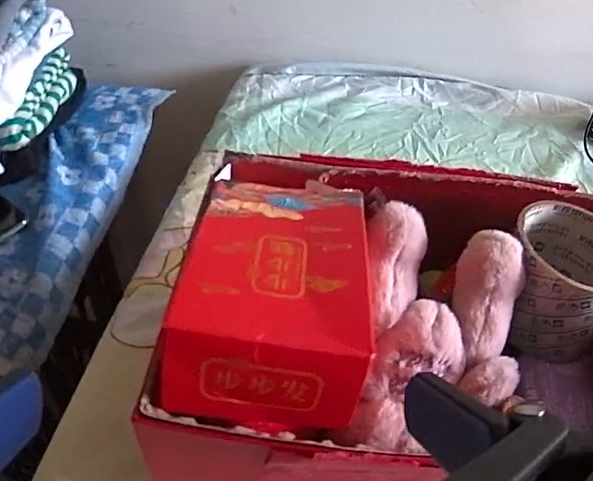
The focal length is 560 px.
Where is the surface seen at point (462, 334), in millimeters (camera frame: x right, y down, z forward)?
(83, 46, 270)

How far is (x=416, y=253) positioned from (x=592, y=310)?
0.105 metres

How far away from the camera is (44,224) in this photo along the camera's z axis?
479mm

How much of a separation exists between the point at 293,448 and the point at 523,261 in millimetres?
161

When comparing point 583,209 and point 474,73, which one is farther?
point 474,73

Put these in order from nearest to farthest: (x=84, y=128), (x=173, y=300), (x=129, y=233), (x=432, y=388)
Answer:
1. (x=432, y=388)
2. (x=173, y=300)
3. (x=84, y=128)
4. (x=129, y=233)

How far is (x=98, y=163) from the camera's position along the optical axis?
0.551 meters

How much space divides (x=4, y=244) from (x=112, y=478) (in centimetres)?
26.2

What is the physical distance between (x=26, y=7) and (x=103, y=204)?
0.226 m

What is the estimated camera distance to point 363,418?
0.241m

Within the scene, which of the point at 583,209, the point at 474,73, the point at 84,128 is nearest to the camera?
the point at 583,209

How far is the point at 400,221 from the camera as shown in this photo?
28.2cm

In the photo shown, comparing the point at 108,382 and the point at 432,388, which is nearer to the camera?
the point at 432,388

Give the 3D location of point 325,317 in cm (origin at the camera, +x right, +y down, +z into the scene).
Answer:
(1.1, 2.9, 21.5)

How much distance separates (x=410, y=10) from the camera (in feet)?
2.079

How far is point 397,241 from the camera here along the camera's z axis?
0.919 feet

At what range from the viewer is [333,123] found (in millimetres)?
607

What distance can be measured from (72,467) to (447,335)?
23.9 cm

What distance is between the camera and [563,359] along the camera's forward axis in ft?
0.993

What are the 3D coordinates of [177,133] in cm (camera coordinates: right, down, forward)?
(-17.1, -15.6, 79.6)

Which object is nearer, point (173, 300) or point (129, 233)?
point (173, 300)

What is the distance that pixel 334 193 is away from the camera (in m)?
0.301

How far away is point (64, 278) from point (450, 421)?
0.413m
